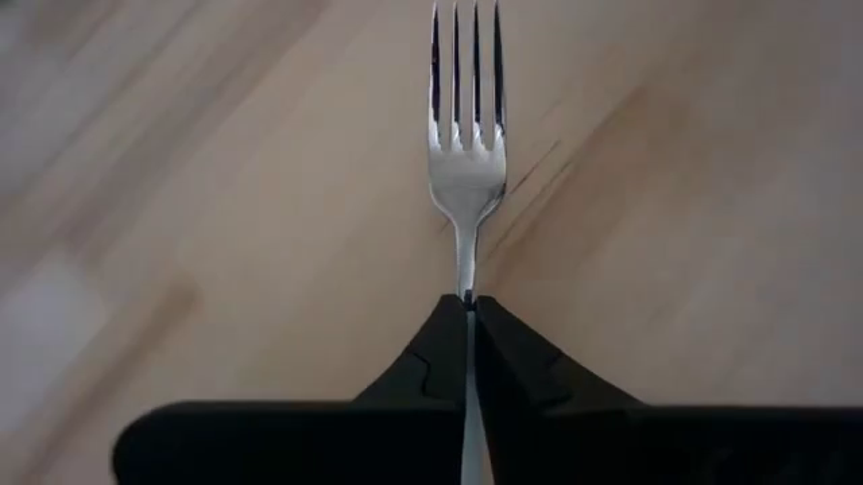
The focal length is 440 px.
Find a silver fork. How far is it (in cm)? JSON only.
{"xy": [465, 167], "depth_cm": 12.4}
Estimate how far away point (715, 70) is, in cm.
13.4
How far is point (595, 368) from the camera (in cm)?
12.0
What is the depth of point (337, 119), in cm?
15.3
